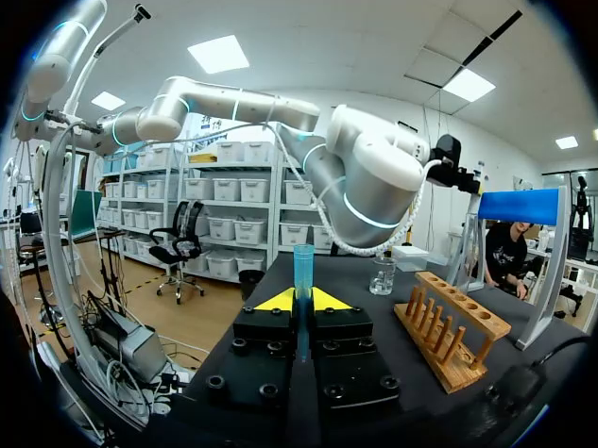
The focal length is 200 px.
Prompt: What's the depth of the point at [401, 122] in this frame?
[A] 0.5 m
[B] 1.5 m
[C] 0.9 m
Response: [B] 1.5 m

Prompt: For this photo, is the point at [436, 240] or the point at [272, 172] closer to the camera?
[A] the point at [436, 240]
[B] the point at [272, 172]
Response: [B] the point at [272, 172]

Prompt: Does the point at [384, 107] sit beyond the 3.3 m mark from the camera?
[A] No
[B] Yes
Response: [A] No

